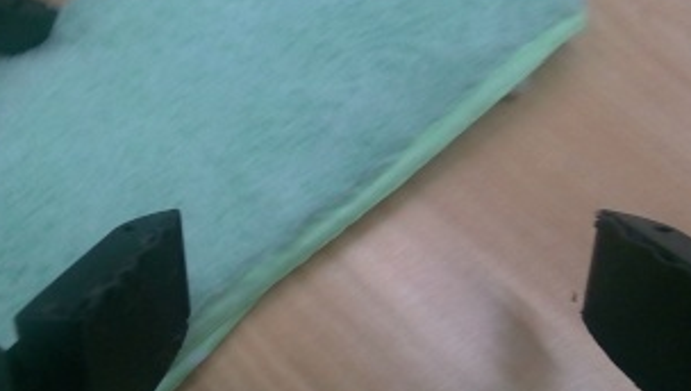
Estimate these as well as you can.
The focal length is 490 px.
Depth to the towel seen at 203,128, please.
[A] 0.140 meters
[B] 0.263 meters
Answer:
[A]
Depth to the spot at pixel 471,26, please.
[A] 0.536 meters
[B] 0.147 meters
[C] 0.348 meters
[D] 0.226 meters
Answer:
[B]
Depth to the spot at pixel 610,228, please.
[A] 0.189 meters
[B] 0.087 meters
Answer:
[B]
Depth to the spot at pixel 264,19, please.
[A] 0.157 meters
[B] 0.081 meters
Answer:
[A]
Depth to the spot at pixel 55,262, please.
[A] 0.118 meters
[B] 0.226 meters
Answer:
[A]
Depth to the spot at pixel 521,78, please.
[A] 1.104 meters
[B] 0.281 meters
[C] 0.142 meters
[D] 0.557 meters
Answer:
[C]
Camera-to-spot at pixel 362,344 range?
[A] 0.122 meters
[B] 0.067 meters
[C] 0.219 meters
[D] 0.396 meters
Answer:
[A]
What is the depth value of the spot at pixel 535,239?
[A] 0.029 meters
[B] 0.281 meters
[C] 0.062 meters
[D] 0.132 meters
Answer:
[D]
